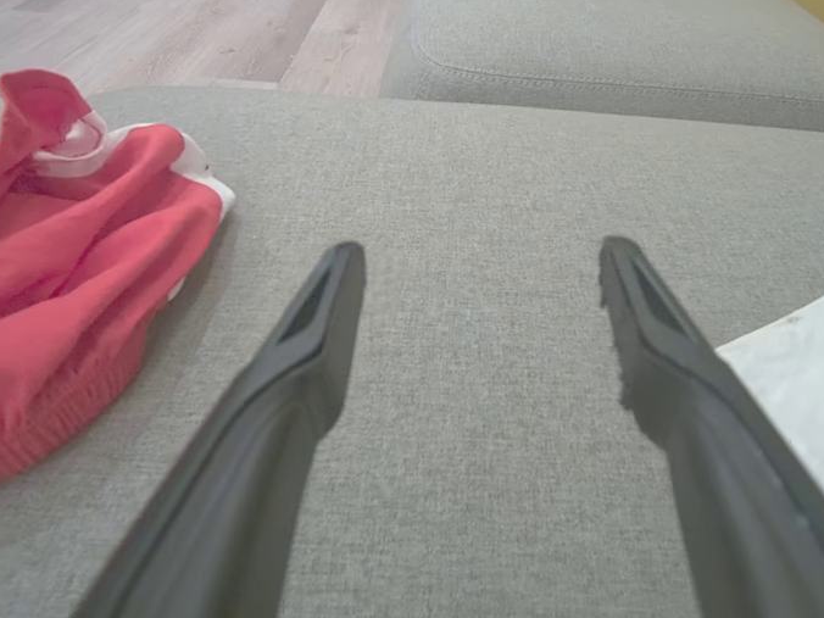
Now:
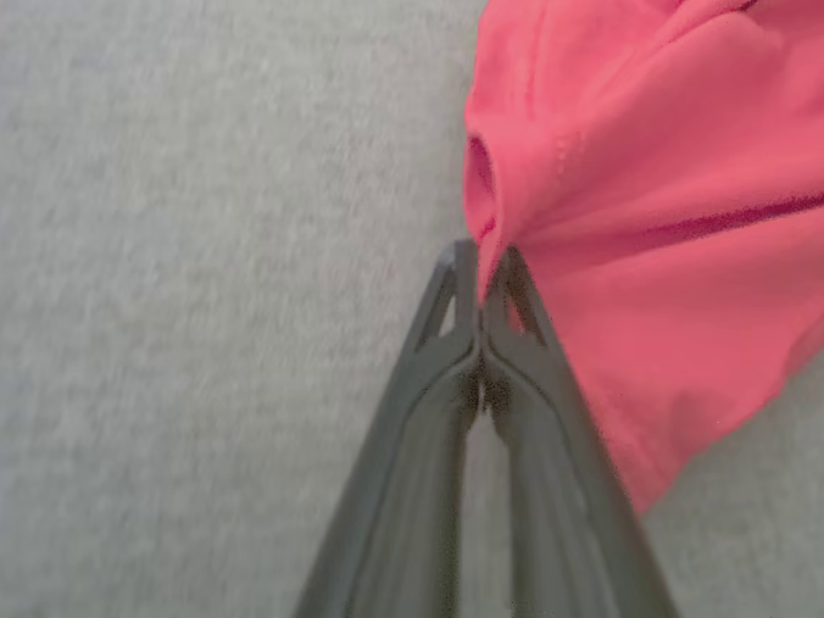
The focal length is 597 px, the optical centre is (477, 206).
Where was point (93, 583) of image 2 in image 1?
out of view
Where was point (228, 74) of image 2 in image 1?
[444, 320]
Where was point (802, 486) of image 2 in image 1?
out of view
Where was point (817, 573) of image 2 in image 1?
out of view
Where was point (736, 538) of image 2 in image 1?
out of view
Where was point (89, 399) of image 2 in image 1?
[362, 553]
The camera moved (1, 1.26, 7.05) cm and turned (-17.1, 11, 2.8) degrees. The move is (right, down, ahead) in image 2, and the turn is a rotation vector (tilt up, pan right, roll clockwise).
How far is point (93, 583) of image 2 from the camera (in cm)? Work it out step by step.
Match in image 1: out of view, so can't triangulate
Depth by eye ≈ 9.5 cm
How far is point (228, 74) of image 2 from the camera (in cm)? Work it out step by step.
Match in image 1: (444, 320)
Lens distortion: small
Corrected for the turn = (444, 320) rotated by (17.1, -11, -2.8) degrees = (328, 145)
Shift in x = 328 - 228 = 100 px
Pixels from centre = 328 - 477 = -149 px
Depth = (focal length * move right - pixels from centre * move ahead) / shift = (597 * 1 - (-149) * 7.05) / 100 = (597 - (-1050.45)) / 100 = 1647.45 / 100 = 16.5 cm
